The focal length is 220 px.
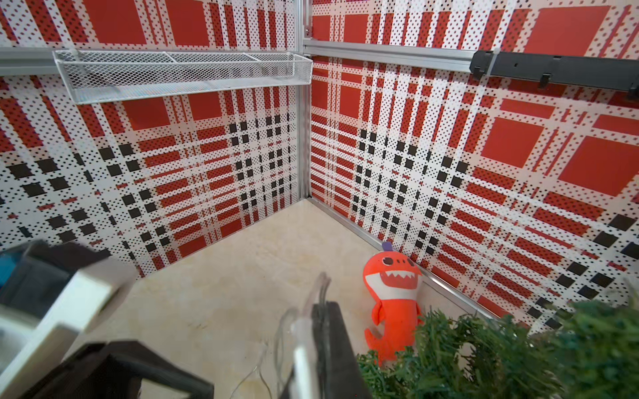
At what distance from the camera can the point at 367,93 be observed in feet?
1.836

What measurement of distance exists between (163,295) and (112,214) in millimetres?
197

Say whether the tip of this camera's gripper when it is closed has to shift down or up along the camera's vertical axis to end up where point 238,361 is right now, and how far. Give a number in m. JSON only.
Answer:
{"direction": "down", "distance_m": 0.228}

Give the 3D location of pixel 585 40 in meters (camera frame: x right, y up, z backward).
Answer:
(0.353, 0.195, -0.297)

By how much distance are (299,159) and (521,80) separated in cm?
59.6

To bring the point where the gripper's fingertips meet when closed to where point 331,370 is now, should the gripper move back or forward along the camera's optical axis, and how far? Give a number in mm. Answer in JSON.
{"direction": "back", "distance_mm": 32}

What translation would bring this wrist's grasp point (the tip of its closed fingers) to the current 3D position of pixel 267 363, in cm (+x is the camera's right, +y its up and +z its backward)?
(-9.8, -23.0, -30.7)

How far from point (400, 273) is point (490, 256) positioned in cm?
21.6

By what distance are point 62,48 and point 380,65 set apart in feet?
1.871

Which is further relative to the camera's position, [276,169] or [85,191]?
[276,169]

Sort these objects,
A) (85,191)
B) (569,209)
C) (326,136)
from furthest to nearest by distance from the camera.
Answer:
(326,136), (85,191), (569,209)

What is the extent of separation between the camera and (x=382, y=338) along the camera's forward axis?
42.1cm

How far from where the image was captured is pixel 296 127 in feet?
2.445

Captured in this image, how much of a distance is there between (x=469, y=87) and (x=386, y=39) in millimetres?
198

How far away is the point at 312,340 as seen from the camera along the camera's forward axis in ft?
0.246

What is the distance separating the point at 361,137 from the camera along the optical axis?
0.624 meters

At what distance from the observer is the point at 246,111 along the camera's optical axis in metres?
0.607

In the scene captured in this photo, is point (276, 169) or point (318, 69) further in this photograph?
point (276, 169)

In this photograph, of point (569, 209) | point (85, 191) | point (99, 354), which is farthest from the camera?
point (85, 191)

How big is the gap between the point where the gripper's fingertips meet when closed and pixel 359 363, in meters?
0.156

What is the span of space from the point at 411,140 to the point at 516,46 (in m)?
0.224

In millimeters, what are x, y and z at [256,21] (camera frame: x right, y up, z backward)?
(-157, 389, -533)

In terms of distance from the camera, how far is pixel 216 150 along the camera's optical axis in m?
0.591

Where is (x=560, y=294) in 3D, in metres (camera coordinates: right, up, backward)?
(0.459, -0.177, -0.429)

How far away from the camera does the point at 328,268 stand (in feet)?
1.910

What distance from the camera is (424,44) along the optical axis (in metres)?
0.433

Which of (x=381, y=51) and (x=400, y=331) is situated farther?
(x=381, y=51)
